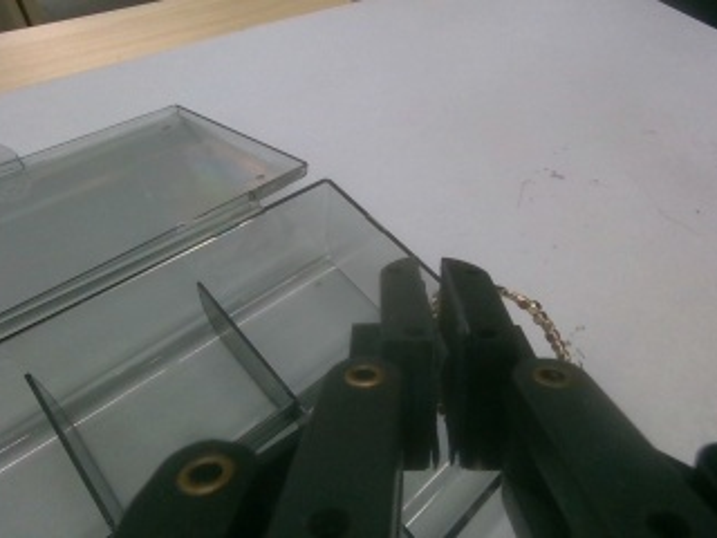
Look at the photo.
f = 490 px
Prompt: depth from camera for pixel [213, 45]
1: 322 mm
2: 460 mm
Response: 1: 322 mm

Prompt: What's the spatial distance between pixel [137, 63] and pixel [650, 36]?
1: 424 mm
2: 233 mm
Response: 1: 424 mm

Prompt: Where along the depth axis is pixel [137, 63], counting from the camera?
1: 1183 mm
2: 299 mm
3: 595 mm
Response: 2: 299 mm

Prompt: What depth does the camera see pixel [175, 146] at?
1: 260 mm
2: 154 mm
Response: 1: 260 mm

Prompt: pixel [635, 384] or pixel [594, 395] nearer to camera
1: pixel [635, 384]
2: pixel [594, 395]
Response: 2: pixel [594, 395]

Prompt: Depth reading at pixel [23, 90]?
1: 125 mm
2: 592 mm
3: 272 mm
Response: 3: 272 mm

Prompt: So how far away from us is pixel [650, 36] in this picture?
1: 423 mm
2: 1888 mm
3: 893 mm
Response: 1: 423 mm

